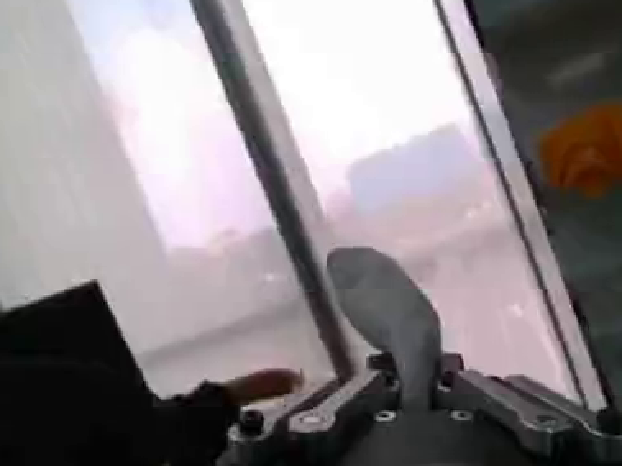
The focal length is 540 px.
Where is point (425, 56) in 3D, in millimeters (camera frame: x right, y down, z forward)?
(348, -532, 1598)

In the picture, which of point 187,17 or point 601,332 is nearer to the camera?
point 601,332

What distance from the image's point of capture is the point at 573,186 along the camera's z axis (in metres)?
1.006

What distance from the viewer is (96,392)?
82.7cm

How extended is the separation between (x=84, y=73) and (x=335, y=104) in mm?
896

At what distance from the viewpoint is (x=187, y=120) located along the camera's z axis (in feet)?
6.153

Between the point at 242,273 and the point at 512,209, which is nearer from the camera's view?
the point at 512,209

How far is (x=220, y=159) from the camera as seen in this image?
185.9cm

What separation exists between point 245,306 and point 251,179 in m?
0.433

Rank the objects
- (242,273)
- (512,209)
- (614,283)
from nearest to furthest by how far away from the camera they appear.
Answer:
(614,283), (512,209), (242,273)

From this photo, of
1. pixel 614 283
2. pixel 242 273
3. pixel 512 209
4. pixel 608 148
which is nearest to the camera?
pixel 608 148

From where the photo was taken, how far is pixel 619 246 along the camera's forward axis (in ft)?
4.332

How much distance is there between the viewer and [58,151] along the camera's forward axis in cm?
202.4

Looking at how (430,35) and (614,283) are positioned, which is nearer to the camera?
(614,283)

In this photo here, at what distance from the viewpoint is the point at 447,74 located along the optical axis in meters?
1.581

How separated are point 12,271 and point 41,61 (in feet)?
2.509

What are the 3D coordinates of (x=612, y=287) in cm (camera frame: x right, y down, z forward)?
(72.2, 13.2, 121.3)

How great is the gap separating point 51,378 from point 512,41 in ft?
3.940

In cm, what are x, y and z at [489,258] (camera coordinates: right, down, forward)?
(55.1, 7.8, 161.2)

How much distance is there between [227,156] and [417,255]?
71.1 centimetres

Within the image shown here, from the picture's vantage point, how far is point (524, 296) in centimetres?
158.7

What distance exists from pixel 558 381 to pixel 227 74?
143.3 centimetres

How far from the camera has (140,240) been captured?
6.496ft
